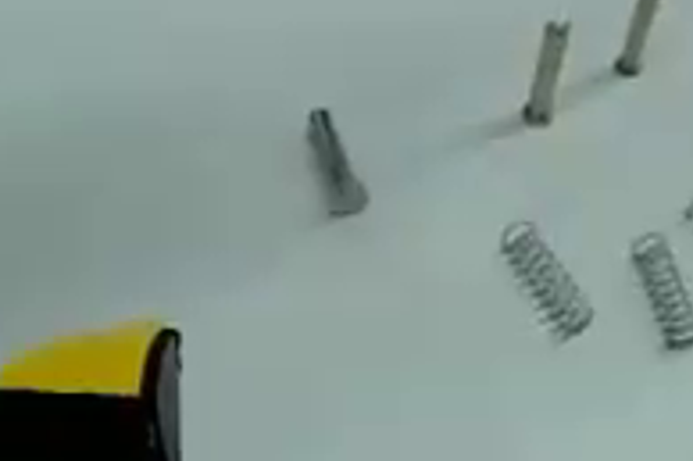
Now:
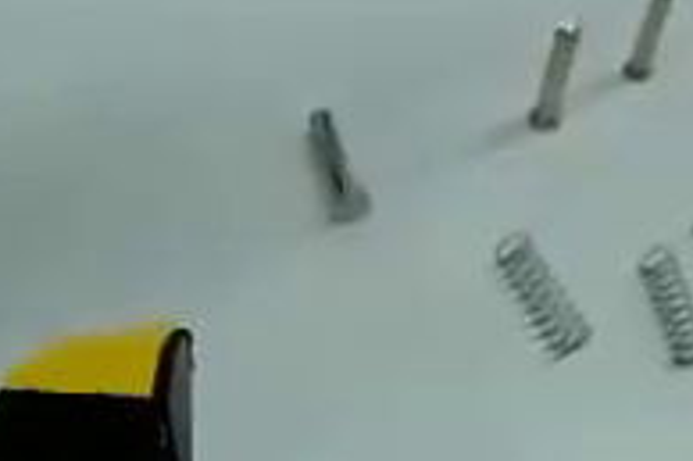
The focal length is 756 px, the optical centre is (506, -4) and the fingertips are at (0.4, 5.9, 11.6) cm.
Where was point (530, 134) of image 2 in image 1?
[523, 128]
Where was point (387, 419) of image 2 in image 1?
[391, 403]
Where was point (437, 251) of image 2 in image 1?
[436, 242]
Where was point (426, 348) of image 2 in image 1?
[428, 334]
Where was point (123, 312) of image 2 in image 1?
[116, 313]
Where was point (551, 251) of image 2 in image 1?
[555, 239]
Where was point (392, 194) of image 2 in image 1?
[388, 189]
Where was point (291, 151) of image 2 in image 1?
[289, 151]
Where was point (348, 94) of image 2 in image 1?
[343, 96]
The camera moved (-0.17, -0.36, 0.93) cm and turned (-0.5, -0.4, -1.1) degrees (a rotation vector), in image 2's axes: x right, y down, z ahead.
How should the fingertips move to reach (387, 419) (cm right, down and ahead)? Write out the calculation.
Same point in image 1: (391, 403)
Lens distortion: too large to triangulate
Estimated depth ≈ 22.7 cm
Right of the camera ≈ -4.1 cm
Down from the camera ≈ 14.5 cm
From the fingertips = (right, down, depth) - fingertips = (-4.1, 14.5, 22.7) - (0.4, 5.9, 11.6) = (-4.5, 8.6, 11.1) cm
Would the fingertips close on that exact spot? no
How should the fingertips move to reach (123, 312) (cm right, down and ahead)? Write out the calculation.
Same point in image 1: (116, 313)
Lens distortion: too large to triangulate
Estimated depth ≈ 23.8 cm
Right of the camera ≈ -14.3 cm
Down from the camera ≈ 11.8 cm
From the fingertips = (right, down, depth) - fingertips = (-14.3, 11.8, 23.8) - (0.4, 5.9, 11.6) = (-14.7, 5.9, 12.2) cm
Would the fingertips close on that exact spot? no
